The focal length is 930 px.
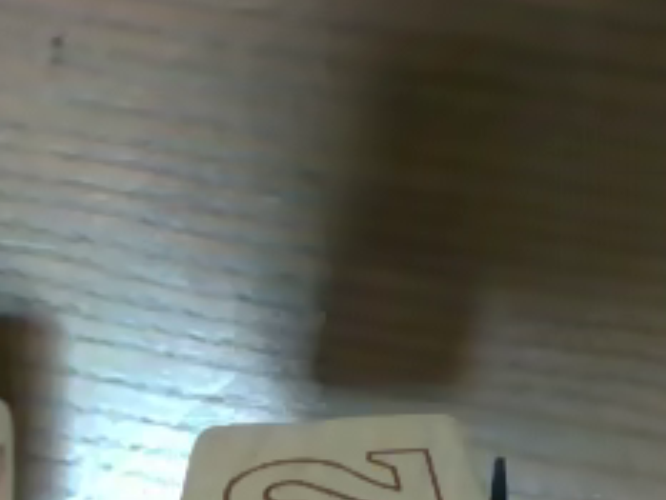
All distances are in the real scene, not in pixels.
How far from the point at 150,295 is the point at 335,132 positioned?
0.118ft

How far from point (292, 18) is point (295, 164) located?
0.020 meters

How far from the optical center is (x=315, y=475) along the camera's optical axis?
0.302 feet

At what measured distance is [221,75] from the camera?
0.132 m

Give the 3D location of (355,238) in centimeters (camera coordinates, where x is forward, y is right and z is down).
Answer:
(13.3, 0.3, -0.2)

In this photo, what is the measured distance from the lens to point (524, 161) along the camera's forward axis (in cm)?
13.1

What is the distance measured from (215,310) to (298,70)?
36mm

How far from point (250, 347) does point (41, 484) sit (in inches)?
1.53

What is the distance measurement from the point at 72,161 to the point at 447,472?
7.4 cm

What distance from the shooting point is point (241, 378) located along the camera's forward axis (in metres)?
0.136

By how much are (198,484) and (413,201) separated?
0.056m

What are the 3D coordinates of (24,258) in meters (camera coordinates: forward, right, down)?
(0.136, -0.046, 0.001)

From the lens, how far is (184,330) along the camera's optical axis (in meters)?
0.136

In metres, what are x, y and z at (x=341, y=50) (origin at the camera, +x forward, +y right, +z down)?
(0.131, 0.001, -0.028)

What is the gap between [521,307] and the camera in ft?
0.437

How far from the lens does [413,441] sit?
99 millimetres

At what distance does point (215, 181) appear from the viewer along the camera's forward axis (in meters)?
0.134

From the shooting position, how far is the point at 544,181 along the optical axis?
131 millimetres
